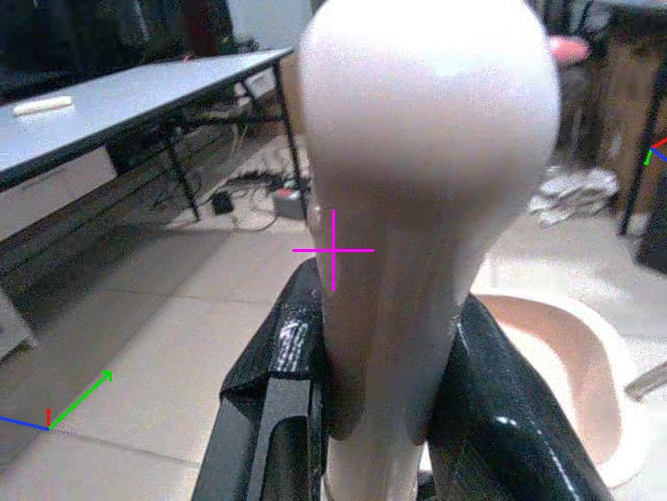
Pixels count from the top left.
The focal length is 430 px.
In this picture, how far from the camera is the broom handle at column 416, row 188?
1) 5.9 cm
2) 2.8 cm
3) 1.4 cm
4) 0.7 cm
1
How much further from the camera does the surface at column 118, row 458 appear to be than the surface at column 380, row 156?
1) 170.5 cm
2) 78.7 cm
2
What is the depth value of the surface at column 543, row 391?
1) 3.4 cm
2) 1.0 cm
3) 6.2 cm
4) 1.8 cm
3
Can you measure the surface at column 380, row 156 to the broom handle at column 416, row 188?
0.7 cm.
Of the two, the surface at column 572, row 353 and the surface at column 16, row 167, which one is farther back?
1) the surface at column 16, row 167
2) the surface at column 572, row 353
1
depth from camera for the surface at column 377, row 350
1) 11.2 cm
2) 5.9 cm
2
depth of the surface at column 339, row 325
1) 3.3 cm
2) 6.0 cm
2
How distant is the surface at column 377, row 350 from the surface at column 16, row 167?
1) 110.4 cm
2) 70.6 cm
2
